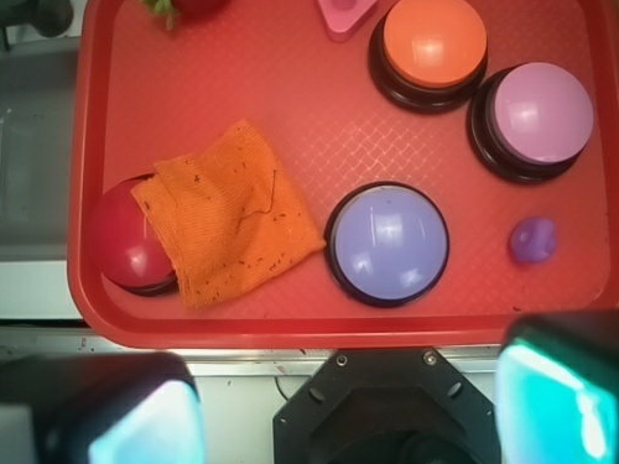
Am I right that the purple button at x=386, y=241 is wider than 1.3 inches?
yes
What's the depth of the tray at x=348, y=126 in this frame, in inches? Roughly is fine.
12 inches from the camera.
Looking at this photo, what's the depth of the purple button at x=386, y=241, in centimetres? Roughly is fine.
Depth: 26 centimetres.
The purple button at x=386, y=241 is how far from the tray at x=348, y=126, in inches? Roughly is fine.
4 inches or so.
